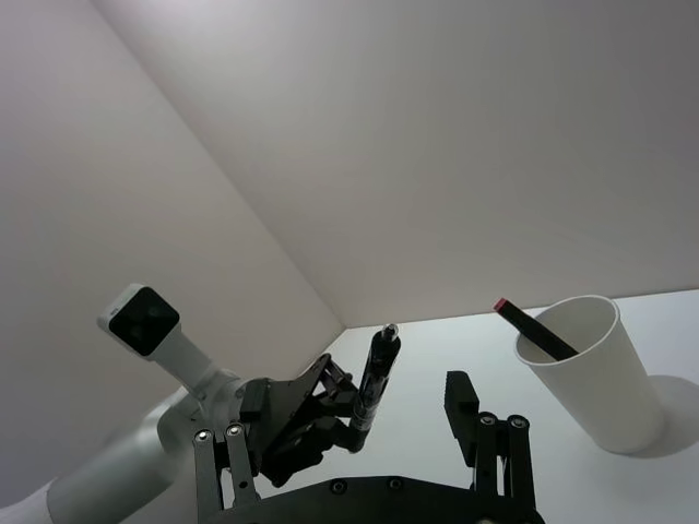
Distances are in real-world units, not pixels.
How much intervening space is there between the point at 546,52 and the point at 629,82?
81 millimetres

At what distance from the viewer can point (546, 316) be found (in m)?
0.388

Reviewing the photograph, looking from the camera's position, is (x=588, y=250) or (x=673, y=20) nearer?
(x=673, y=20)

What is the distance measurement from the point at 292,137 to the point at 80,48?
461 millimetres

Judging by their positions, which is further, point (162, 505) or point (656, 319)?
point (162, 505)

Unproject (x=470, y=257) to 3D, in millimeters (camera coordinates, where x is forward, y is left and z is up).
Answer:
(657, -189, 9)

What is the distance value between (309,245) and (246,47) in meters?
0.412

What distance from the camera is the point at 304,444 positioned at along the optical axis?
0.257 m

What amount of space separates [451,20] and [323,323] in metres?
0.746

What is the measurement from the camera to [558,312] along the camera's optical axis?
1.260 feet

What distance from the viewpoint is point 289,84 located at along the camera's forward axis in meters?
0.678

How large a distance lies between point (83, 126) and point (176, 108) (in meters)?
0.204

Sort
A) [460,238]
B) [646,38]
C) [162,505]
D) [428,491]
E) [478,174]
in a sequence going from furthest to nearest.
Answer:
[162,505]
[460,238]
[478,174]
[646,38]
[428,491]

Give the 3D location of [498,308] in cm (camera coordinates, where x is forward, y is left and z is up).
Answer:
(38.8, -13.7, -4.1)

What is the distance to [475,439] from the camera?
147mm

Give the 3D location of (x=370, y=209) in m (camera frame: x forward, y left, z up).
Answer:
(0.739, -0.041, 0.092)

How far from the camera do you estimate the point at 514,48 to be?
441mm

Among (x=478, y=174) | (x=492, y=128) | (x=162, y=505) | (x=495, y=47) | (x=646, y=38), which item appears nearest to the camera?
(x=646, y=38)

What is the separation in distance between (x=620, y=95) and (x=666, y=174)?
0.295 feet

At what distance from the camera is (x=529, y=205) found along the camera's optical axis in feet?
1.768

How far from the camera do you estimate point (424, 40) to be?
0.502 m

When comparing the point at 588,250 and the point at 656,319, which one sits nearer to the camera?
the point at 656,319

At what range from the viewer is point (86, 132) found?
2.646ft
